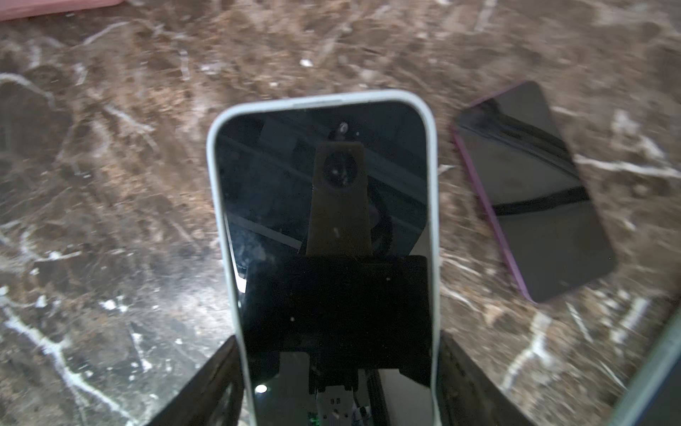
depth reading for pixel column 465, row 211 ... 18.6 cm
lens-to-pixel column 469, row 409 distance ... 6.7 cm
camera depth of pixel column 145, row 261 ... 20.0 cm
